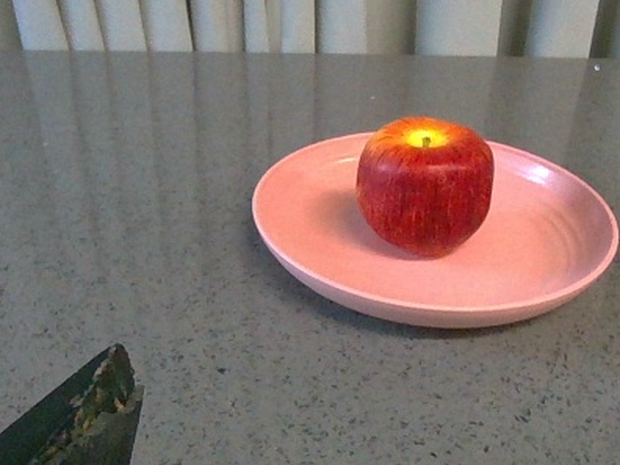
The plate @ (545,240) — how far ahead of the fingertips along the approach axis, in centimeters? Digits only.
21.9
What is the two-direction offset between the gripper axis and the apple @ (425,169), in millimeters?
right 38, then down 59
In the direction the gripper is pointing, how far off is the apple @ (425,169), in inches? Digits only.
7.6
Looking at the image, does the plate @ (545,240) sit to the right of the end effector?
Yes
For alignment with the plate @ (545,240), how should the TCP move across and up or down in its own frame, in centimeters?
right 11.3, then down 11.4
